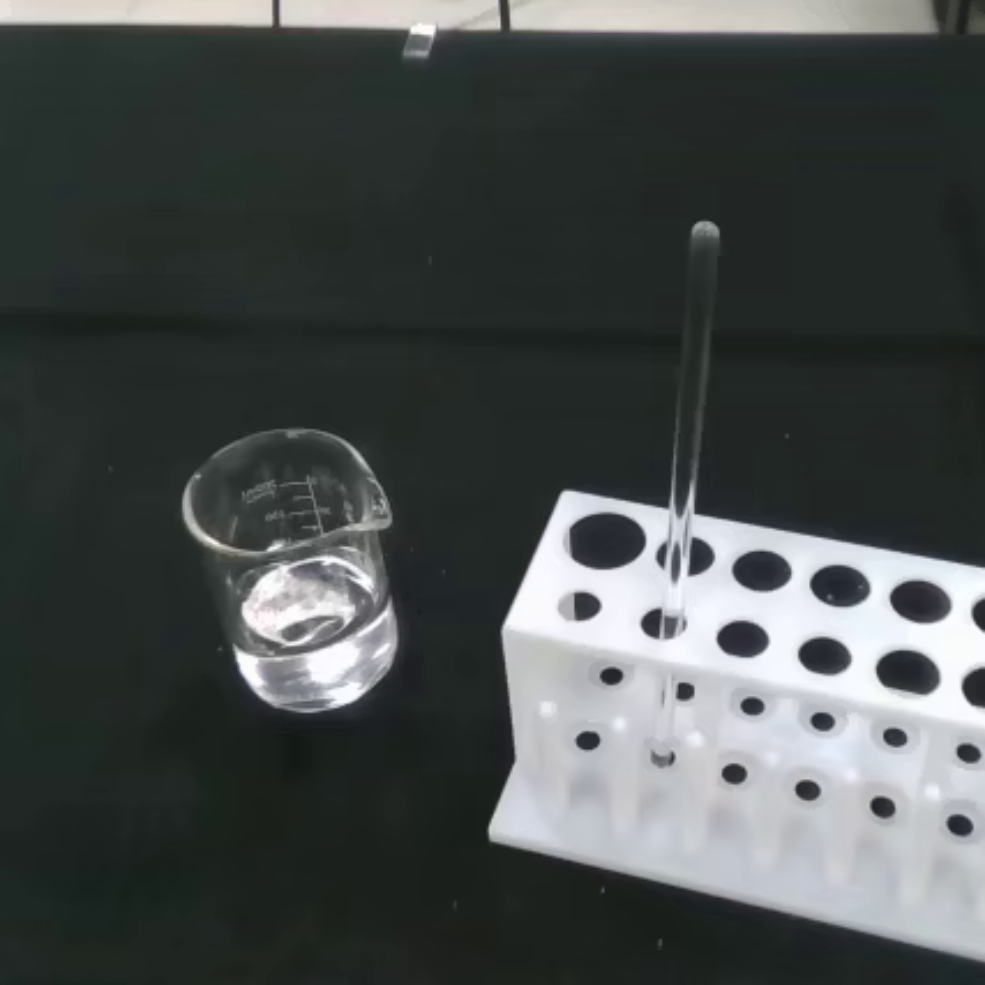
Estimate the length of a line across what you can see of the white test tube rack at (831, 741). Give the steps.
Real size: about 13.3 cm
Edge pixels: (794, 913), (880, 549)
Apparent size = sqrt((880 - 794)^2 + (913 - 549)^2) = 374 px
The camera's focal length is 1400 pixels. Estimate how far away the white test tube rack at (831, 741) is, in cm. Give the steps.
Distance from the camera = focal length * real size / apparent size = 1400 * 13.3 / 374 = 49.8 cm
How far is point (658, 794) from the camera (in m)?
0.517
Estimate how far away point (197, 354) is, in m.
0.727
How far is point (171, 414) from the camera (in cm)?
69.4
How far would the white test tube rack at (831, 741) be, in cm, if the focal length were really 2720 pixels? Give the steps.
Distance from the camera = focal length * real size / apparent size = 2720 * 13.3 / 374 = 96.7 cm
